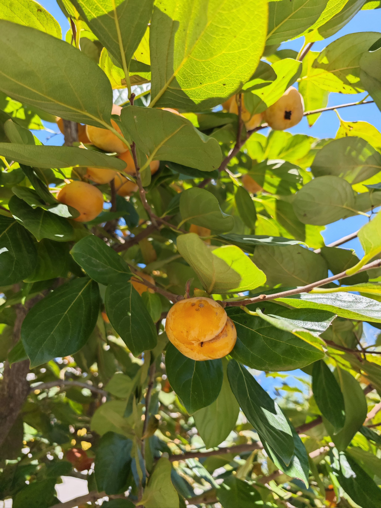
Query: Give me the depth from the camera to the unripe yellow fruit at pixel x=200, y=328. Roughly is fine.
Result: Looks like 37 centimetres.
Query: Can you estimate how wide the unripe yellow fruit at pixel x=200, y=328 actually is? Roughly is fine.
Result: I'd put it at 6 centimetres.
